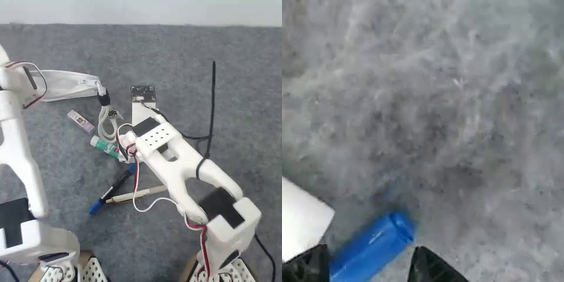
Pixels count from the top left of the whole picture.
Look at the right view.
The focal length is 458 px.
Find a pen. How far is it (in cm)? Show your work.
Pixel: (375, 245)
Edge pixels: (349, 242), (376, 273)
Size in the image = sqrt((376 - 349)^2 + (273 - 242)^2) = 41 px
Actual size ≈ 1.2 cm
Depth = focal length * actual size / size in the image = 458 * 1.2 / 41 = 13.4 cm
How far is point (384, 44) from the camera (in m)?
0.125
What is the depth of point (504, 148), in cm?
12.6
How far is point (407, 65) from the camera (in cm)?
12.6
